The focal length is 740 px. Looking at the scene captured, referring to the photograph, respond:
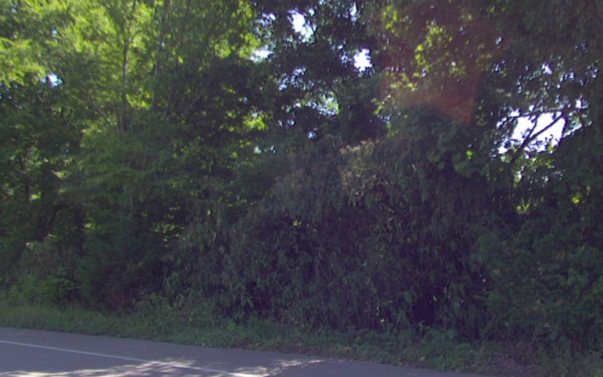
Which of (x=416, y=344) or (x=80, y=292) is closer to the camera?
(x=416, y=344)

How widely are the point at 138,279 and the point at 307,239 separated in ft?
18.3

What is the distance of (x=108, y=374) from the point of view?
11.1 meters

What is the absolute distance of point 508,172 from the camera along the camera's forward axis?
11.0 m

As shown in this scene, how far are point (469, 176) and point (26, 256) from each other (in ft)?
51.0

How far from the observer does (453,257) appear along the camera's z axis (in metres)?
13.0

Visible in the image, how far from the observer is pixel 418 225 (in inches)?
491

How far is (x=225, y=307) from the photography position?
15780 mm

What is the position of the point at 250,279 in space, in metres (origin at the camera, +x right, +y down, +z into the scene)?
(-1.15, 2.02, 16.77)

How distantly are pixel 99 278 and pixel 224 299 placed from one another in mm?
4894

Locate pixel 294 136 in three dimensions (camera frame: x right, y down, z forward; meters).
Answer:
(-0.15, -1.19, 17.70)

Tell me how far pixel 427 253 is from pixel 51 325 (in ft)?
33.6

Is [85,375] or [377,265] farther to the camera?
[377,265]

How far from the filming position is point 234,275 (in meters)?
14.9

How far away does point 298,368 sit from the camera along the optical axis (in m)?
11.2

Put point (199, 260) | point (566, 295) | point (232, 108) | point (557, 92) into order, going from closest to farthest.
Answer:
point (566, 295), point (557, 92), point (199, 260), point (232, 108)

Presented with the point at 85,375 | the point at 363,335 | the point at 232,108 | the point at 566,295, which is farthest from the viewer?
the point at 232,108

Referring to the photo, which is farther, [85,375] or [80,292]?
[80,292]

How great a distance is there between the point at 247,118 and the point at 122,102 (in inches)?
136

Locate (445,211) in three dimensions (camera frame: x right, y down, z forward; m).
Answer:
(2.36, 0.36, 11.89)

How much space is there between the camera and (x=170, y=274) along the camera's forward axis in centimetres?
1818

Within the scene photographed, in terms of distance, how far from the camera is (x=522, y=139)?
12153mm

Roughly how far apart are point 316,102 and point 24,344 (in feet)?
39.8
